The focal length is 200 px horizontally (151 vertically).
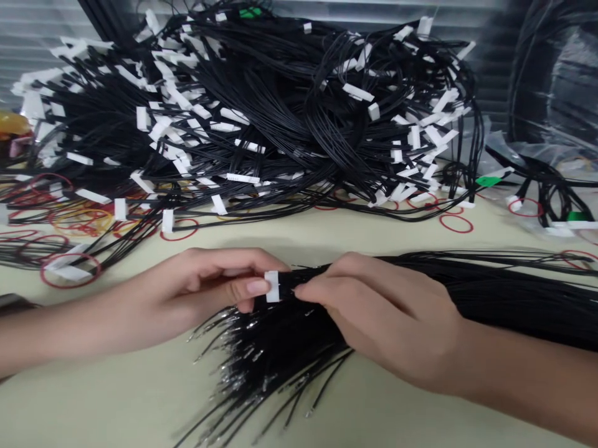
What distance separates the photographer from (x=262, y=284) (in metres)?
0.124

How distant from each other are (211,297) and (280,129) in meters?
0.215

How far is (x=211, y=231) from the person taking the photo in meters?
0.204

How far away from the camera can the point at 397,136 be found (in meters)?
0.227

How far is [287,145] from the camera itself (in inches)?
8.34

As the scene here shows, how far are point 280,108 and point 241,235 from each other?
7.18 inches

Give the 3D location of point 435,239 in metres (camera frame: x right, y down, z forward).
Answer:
(0.145, 0.022, 0.207)

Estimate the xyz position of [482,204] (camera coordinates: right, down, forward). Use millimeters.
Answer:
(241, -34, 255)

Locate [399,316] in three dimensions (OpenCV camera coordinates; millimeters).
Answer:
(40, 48, 78)

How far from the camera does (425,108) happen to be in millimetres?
217

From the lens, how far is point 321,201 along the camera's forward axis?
8.89 inches

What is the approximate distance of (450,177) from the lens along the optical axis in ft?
0.944

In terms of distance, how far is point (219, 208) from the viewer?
0.660 ft

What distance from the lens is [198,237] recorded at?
0.198 m
